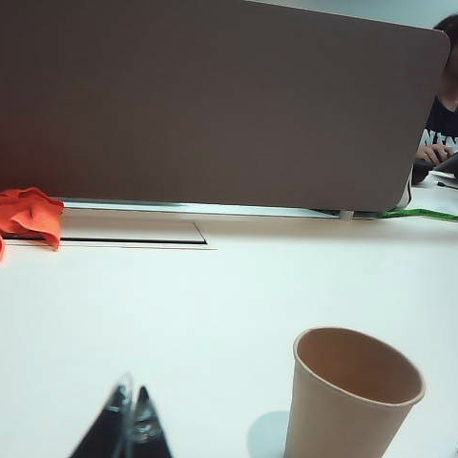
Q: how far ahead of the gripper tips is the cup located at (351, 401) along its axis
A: Roughly 10.1 cm.
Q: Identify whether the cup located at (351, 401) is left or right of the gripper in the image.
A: The answer is right.
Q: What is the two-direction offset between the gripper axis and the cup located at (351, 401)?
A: Move 10.7 cm to the right and 12.0 cm down.
